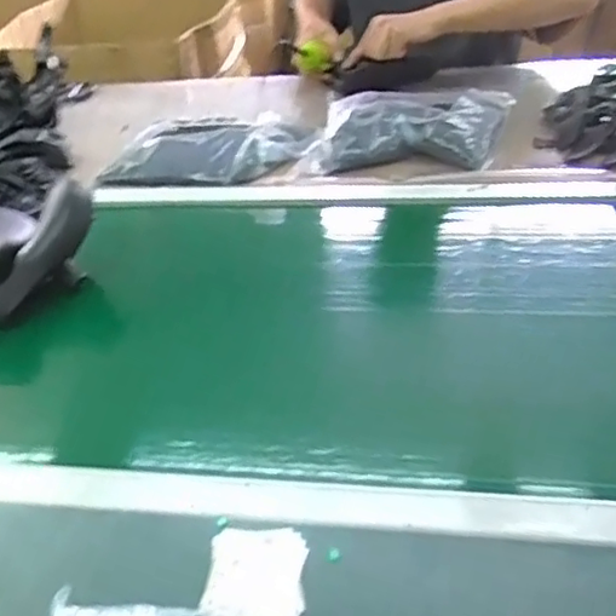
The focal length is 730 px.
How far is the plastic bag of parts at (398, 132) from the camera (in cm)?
107.4
